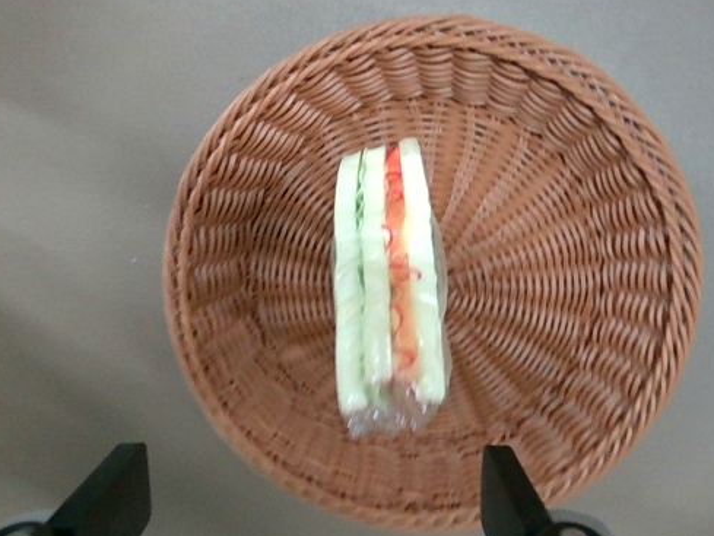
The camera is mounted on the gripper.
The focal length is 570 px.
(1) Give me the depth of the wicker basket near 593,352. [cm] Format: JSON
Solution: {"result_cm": 34.4}
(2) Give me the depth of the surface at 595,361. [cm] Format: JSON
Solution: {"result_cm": 34.2}
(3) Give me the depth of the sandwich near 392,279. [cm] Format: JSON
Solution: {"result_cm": 26.8}
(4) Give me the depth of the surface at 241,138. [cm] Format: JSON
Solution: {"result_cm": 30.4}
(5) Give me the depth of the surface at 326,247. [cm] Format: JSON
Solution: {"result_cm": 34.7}
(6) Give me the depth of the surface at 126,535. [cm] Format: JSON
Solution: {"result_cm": 13.4}
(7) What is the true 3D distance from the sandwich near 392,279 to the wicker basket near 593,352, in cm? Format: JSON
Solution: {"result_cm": 15.6}
